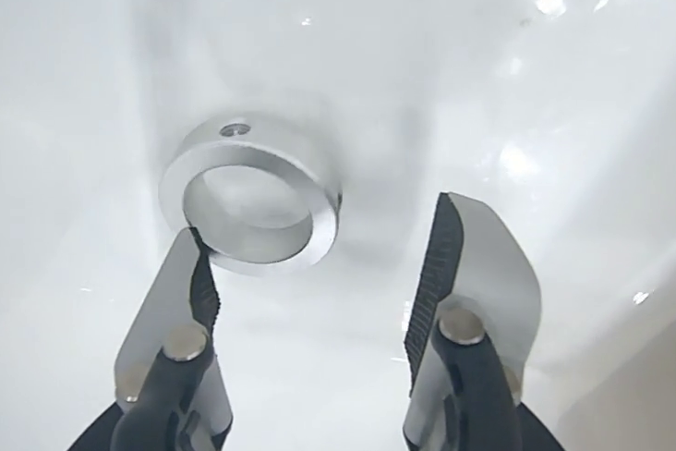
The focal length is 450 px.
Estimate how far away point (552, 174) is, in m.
0.13
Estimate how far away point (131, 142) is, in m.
0.13
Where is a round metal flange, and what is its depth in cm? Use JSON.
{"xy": [249, 142], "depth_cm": 11.7}
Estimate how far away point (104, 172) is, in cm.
13.8
